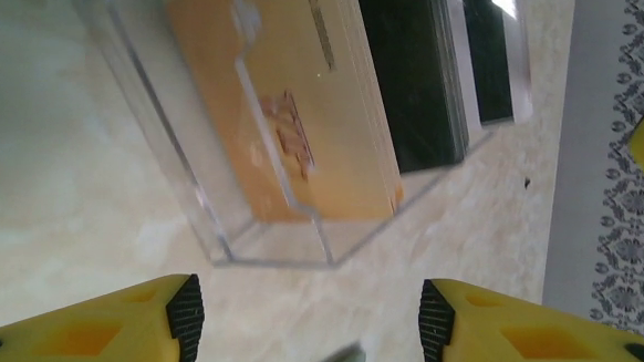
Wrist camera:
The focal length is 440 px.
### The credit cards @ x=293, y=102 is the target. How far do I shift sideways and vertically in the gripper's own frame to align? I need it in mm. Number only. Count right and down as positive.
(-6, -23)

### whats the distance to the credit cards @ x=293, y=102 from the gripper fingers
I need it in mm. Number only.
62

